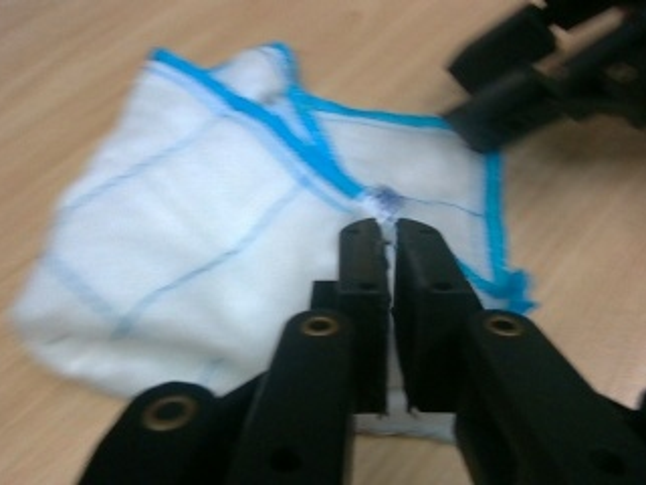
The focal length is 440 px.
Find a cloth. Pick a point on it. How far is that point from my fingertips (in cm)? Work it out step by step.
Where the fingertips would meet: pixel (384, 250), depth ≈ 11.2 cm
Cloth: pixel (239, 166), depth ≈ 16.3 cm
Ahead = object depth - fingertip depth = 16.3 - 11.2 = 5.1 cm
Right of the fingertips ≈ -4.9 cm
Down from the fingertips ≈ -3.0 cm
Total distance = √(ahead² + right² + down²) = √(5.1² + (-4.9)² + (-3.0)²) = 7.7 cm
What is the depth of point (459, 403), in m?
0.08
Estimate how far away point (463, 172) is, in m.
0.18
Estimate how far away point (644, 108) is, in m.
0.13
